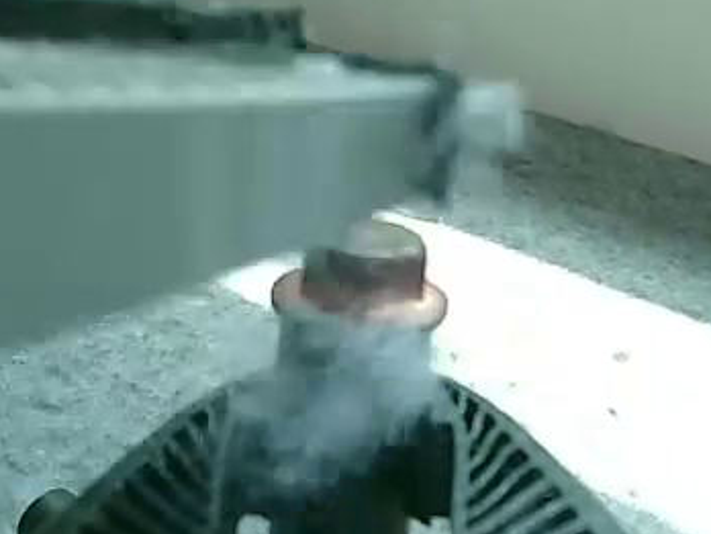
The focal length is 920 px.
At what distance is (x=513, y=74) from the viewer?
508 millimetres

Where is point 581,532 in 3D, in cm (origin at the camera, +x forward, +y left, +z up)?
(9.2, -2.2, -2.6)

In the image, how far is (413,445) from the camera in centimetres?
11.4

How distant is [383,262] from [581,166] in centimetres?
37.1

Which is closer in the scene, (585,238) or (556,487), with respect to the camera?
(556,487)

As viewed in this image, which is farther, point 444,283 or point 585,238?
point 585,238

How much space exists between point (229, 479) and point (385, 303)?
0.087 feet

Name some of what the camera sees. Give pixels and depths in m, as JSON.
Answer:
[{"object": "dark sleeve", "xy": [334, 530], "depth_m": 0.114}, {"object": "copper bolt", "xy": [366, 281], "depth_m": 0.107}]

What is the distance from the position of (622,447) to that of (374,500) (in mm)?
207

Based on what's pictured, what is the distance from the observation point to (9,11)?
101mm

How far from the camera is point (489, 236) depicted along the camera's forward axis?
0.401 meters

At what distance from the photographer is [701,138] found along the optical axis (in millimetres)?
462

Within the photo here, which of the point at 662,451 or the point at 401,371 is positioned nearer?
the point at 401,371

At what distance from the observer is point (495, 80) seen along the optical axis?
1.693 ft

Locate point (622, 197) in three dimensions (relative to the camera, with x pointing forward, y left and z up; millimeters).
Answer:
(432, -127, 33)

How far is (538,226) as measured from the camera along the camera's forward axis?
1.341ft

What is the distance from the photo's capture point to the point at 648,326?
35.3 cm

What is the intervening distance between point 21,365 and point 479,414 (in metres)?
0.248
